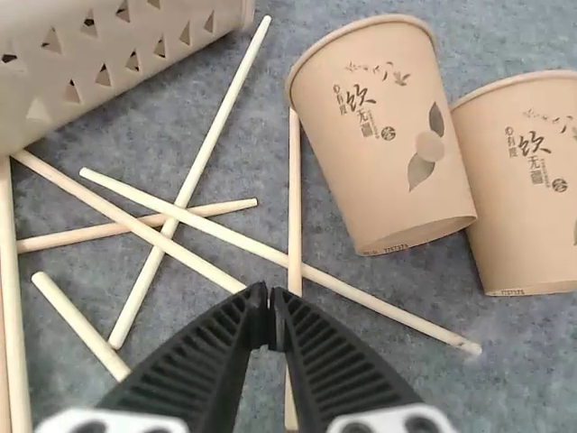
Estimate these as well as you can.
### What's nearer the camera in this picture, the surface at (442,270) or the surface at (528,133)?
The surface at (528,133).

### What's nearer the camera in this picture, the surface at (429,252) or the surface at (496,284)?
The surface at (496,284).

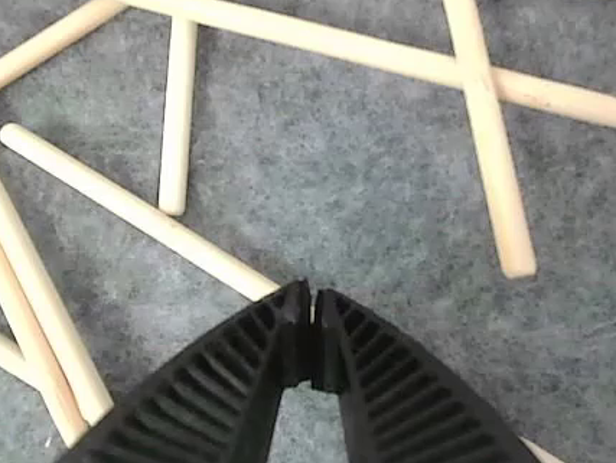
### What's nearer the camera in this picture, the surface at (61,232) or the surface at (479,49)?
The surface at (479,49).

### What's nearer the camera in this picture, the surface at (469,113) or the surface at (346,378)?
The surface at (346,378).

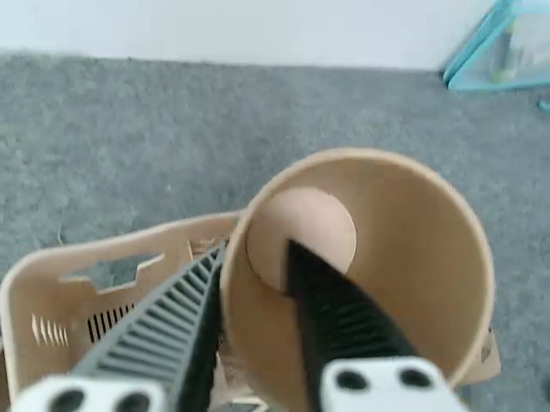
### What's nearer the camera in this picture, the surface at (453,101) or the surface at (343,369)?
The surface at (343,369).

### What's nearer the camera in this picture, the surface at (136,152) or the surface at (375,71)?
The surface at (136,152).

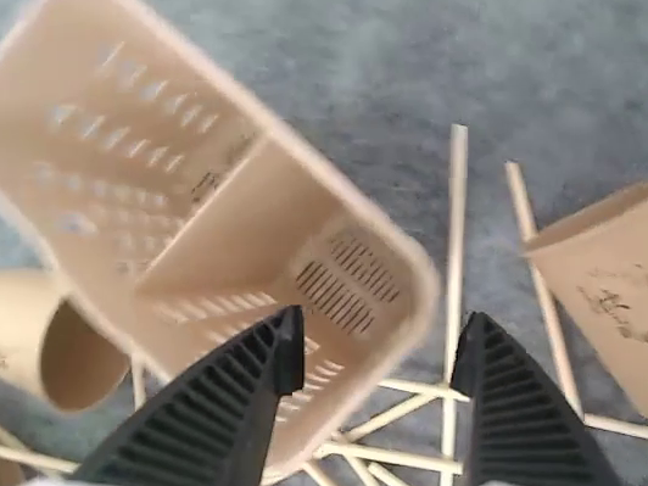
### What's nearer the camera in this picture, the surface at (267,61) or the surface at (616,373)?
The surface at (616,373).

